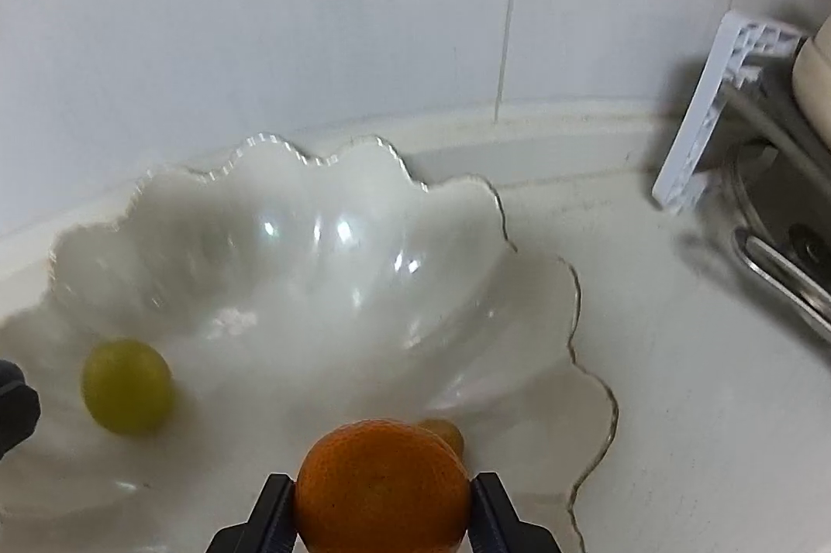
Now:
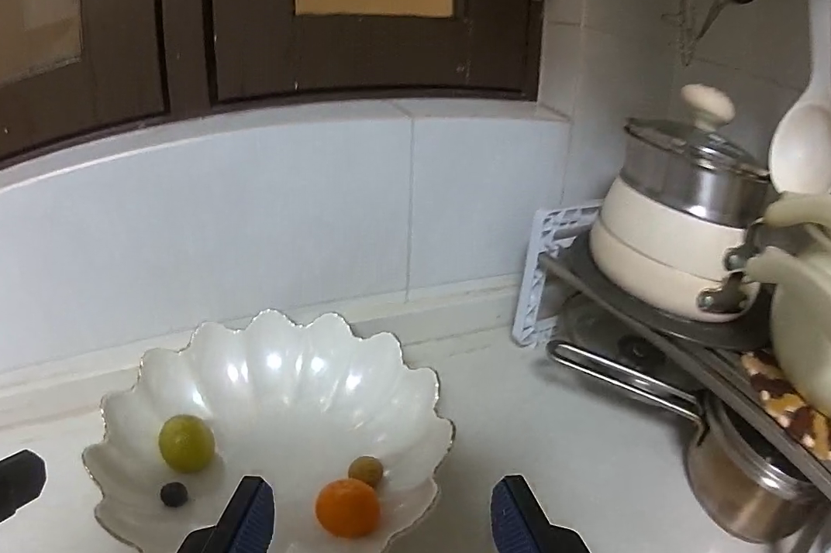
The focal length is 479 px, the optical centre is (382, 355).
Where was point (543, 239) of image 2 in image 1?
[729, 61]
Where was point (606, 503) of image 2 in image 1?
[770, 496]
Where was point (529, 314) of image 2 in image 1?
[685, 167]
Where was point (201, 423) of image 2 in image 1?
[150, 351]
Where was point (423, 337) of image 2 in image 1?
[519, 178]
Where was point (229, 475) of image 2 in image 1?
[201, 435]
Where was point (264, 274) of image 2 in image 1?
[251, 78]
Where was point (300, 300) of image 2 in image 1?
[316, 116]
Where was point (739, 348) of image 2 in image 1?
out of view
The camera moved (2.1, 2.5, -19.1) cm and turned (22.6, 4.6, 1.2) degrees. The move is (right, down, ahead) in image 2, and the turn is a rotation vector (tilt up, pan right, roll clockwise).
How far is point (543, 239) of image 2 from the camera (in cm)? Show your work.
In image 1: (729, 61)
Lens distortion: too large to triangulate
Depth ≈ 44.0 cm
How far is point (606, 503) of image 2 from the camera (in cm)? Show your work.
In image 1: (770, 496)
Lens distortion: too large to triangulate
Depth ≈ 36.2 cm
